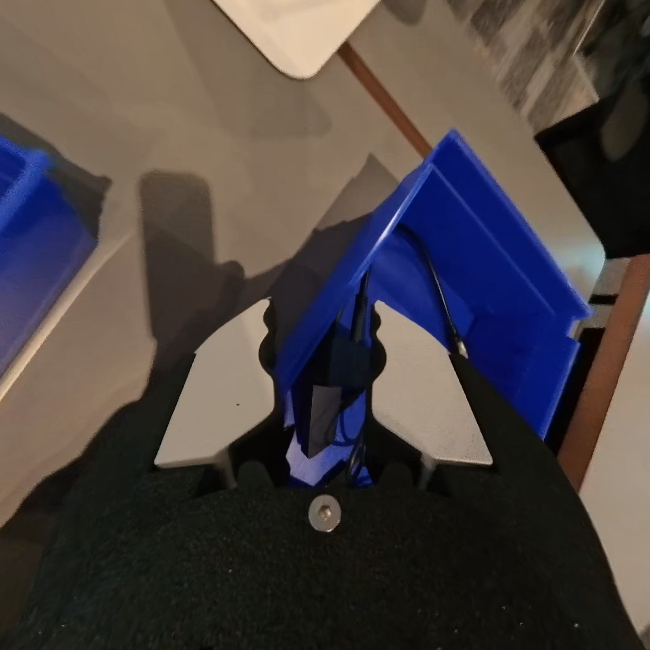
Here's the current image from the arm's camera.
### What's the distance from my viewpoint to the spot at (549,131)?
64.2 cm.

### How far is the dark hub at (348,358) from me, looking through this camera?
18.3 cm.

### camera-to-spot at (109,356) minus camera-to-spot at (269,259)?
-4.5 cm.

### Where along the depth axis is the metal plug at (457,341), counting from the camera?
30.5 cm.

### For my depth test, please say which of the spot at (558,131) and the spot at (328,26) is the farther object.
The spot at (558,131).

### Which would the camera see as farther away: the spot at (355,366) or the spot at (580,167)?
The spot at (580,167).

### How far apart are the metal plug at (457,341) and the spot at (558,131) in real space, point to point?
67.9 cm.

